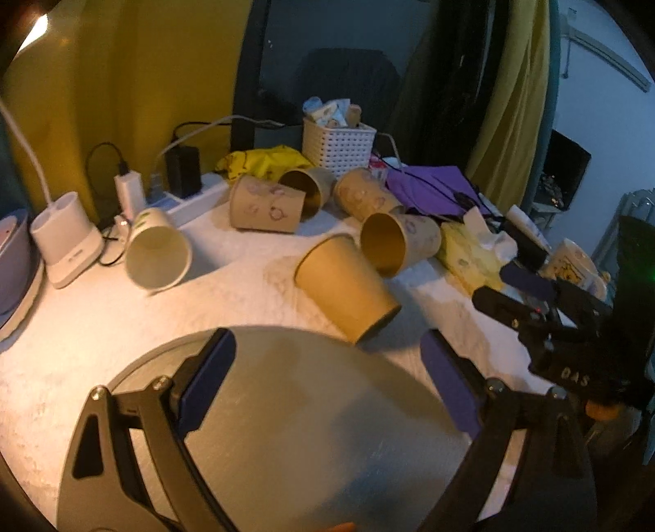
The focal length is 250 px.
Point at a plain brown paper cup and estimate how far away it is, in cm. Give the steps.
Location: (348, 286)
Edge pixels: (319, 310), (373, 267)
Span in the image = sqrt((373 - 319)^2 + (310 - 267)^2) = 69 px
Physical span: about 5.7 cm
Depth = focal length * physical span / span in the image = 250 * 5.7 / 69 = 20.7 cm
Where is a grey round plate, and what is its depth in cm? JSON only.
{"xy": [310, 429], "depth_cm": 14.9}
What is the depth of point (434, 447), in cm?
14.1
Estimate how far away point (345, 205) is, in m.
0.34
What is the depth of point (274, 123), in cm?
37.2
